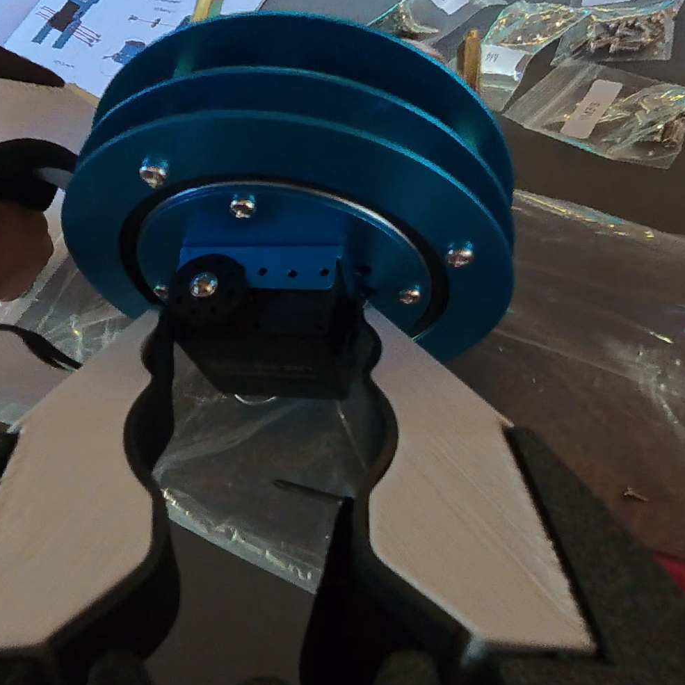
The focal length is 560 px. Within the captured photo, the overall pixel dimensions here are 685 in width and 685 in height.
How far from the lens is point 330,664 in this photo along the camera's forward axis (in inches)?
6.41

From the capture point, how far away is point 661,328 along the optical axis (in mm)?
188

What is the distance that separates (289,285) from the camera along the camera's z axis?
0.422ft

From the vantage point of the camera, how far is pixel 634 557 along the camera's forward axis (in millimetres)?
76
